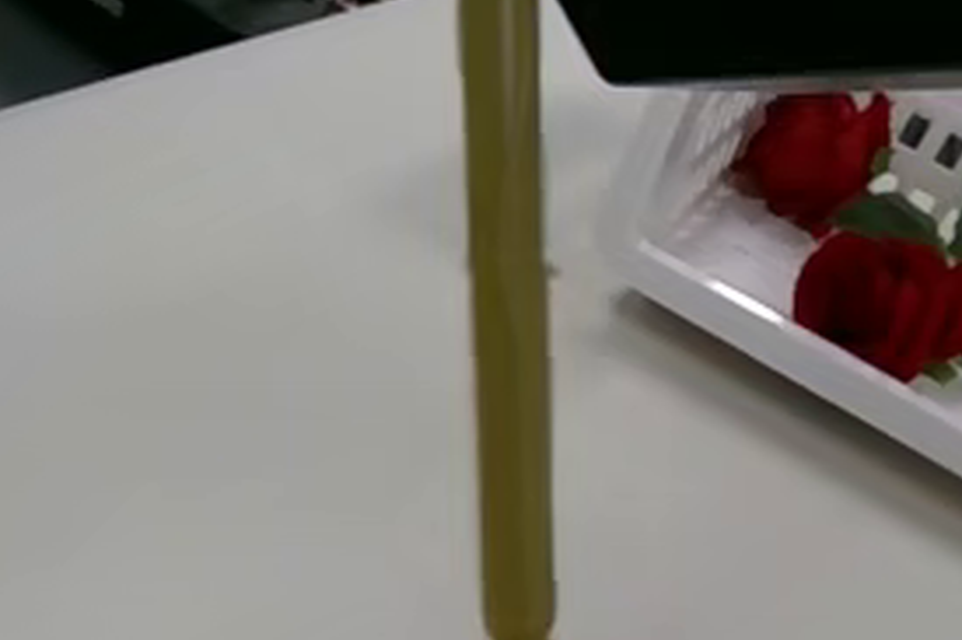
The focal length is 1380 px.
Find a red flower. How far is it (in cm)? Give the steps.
Position in the image: (886, 306)
Edge pixels: (862, 359), (926, 247)
Apparent span = √((926 − 862)² + (359 − 247)²) = 129 px
Physical span ≈ 6.1 cm
Distance = focal length × physical span ÷ apparent span = 1380 × 6.1 ÷ 129 = 65.3 cm
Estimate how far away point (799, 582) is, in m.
0.545
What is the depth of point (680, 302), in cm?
65.0
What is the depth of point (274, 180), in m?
0.643
